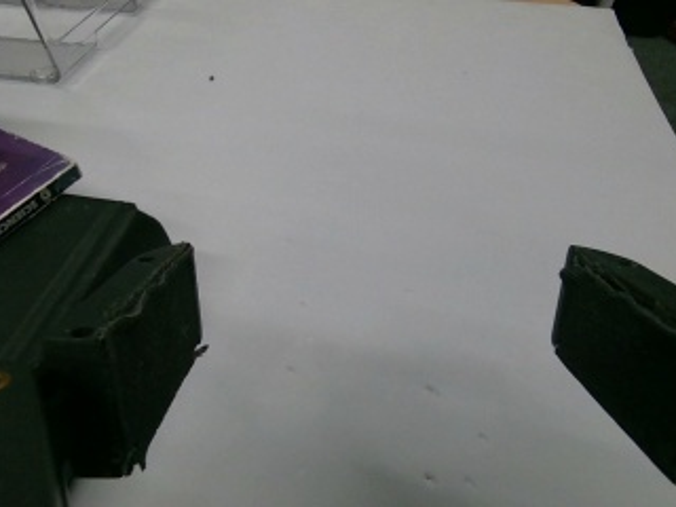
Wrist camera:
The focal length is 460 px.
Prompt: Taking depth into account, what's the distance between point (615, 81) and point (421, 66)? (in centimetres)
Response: 11.8 cm

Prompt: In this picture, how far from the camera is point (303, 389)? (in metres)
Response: 0.151 m

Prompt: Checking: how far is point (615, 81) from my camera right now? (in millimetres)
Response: 278 mm

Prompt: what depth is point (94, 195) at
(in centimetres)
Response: 21.1 cm

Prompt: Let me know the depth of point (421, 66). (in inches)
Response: 11.3 in

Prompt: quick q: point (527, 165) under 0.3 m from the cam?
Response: Yes

